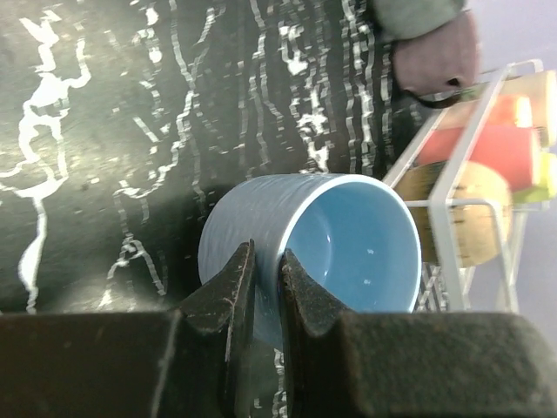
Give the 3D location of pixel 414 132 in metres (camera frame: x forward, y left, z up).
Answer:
(0.500, -0.210, 0.116)

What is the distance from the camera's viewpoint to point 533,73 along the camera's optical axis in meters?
0.45

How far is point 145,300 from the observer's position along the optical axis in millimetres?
191

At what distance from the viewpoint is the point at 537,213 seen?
0.63 m

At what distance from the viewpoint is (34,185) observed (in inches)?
5.98

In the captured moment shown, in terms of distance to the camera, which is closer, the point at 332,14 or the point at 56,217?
the point at 56,217

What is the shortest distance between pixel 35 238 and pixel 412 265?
0.18 m

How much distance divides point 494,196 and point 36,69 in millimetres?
319

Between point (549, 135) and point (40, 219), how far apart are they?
0.54 metres

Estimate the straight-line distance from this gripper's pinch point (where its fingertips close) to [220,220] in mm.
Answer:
42

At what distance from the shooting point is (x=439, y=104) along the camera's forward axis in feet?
1.37

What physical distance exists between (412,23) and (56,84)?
37.2 cm

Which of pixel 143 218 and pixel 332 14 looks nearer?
pixel 143 218

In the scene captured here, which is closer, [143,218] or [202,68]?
[143,218]

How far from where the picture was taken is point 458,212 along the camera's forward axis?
10.85 inches

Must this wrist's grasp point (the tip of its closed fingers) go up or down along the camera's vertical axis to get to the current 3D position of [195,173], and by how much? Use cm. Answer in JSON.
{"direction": "up", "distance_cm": 4.3}

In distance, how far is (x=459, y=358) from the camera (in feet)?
0.10

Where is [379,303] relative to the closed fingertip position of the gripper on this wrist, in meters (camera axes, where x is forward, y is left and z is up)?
(0.041, -0.062, -0.033)

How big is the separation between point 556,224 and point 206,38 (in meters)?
0.70

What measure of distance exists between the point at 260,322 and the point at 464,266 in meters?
0.24

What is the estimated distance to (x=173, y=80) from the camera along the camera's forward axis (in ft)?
0.67

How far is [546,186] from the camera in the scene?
40.1 cm

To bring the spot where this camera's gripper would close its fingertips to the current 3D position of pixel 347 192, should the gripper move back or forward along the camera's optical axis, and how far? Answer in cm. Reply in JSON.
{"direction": "forward", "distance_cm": 4.4}

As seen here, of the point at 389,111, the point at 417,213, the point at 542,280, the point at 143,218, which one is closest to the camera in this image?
the point at 143,218

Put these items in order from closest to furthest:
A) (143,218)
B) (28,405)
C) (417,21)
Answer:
(28,405)
(143,218)
(417,21)

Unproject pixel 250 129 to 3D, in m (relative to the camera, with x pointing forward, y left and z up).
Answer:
(0.252, 0.016, 0.060)

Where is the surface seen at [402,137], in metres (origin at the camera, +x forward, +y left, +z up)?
(0.468, -0.179, 0.102)
